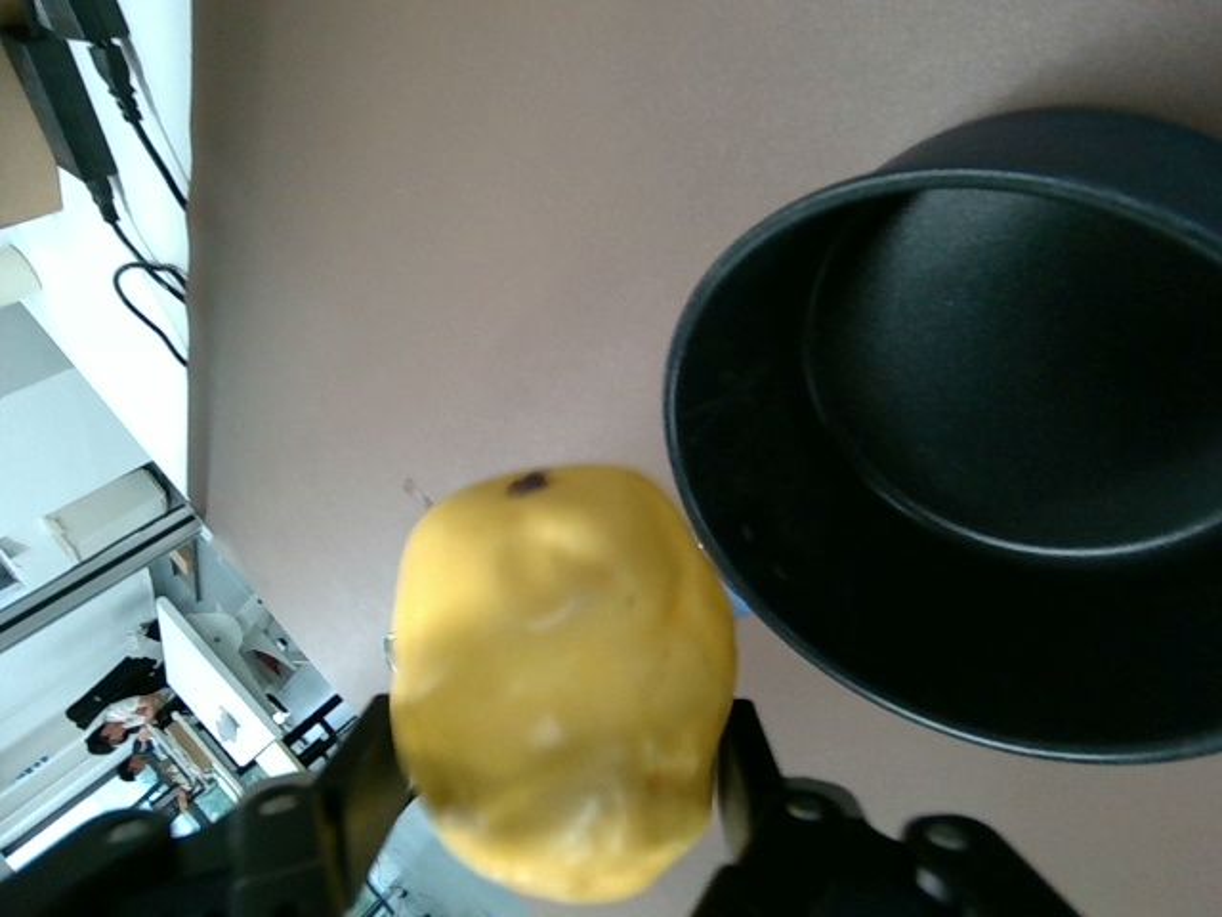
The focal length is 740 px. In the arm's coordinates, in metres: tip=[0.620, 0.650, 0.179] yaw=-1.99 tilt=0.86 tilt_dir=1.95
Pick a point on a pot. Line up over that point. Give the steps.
Pot: pixel (993, 440)
Going straight down, the gripper lands at: (890, 378)
Error right in the picture ≈ 0.041 m
Error up in the picture ≈ -0.010 m
Picture right, in the arm's axes = (cos(yaw), sin(yaw)) = (cos(-1.99), sin(-1.99)) = (-0.407, -0.913)
Picture up, in the arm's axes = (-sin(yaw), cos(yaw)) = (0.913, -0.407)
Move = error right × picture right + error up × picture up = 0.041 × (-0.407, -0.913) + (-0.010) × (0.913, -0.407) = (-0.026, -0.033) m
Target = tip + move = (0.620, 0.650) + (-0.026, -0.033) = (0.594, 0.617) m
Length of the move = √((-0.026)² + (-0.033)²) = 0.042 m
Lined up before moving (within 0.02 m)? 0.042 ≥ 0.02, so no
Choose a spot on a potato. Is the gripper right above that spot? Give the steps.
Potato: pixel (566, 675)
Going straight down, the gripper lands at: (890, 378)
Error right in the picture ≈ 0.006 m (as if seen from straight overhead; perspective puts the point's pixel left of the landing spot)
Error up in the picture ≈ 0.032 m (as if seen from straight overhead; perspective puts the point's pixel below the landing spot)
Picture right, in the arm's axes = (cos(yaw), sin(yaw)) = (cos(-1.99), sin(-1.99)) = (-0.407, -0.913)
Picture up, in the arm's axes = (-sin(yaw), cos(yaw)) = (0.913, -0.407)
Move = error right × picture right + error up × picture up = 0.006 × (-0.407, -0.913) + 0.032 × (0.913, -0.407) = (0.027, -0.019) m
Target = tip + move = (0.620, 0.650) + (0.027, -0.019) = (0.647, 0.631) m
Length of the move = √(0.027² + (-0.019)²) = 0.033 m
Lined up (within 0.02 m)? 0.033 ≥ 0.02, so no
